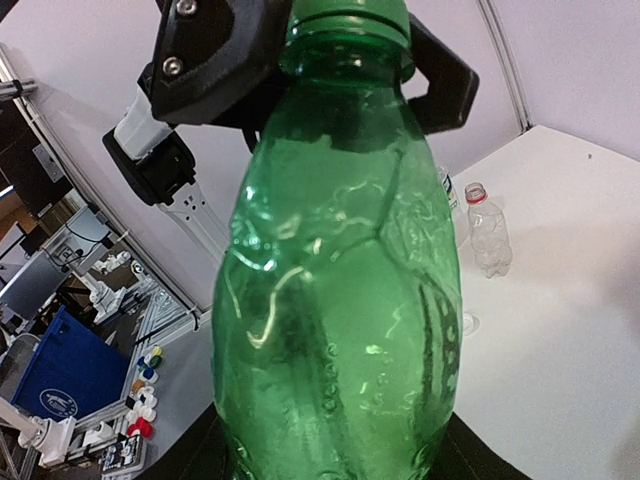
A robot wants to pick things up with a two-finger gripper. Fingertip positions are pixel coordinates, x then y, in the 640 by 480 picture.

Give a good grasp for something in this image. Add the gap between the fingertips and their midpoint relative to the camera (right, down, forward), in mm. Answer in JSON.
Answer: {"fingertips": [[458, 210], [500, 202]], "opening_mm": 63, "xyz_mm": [217, -44, 434]}

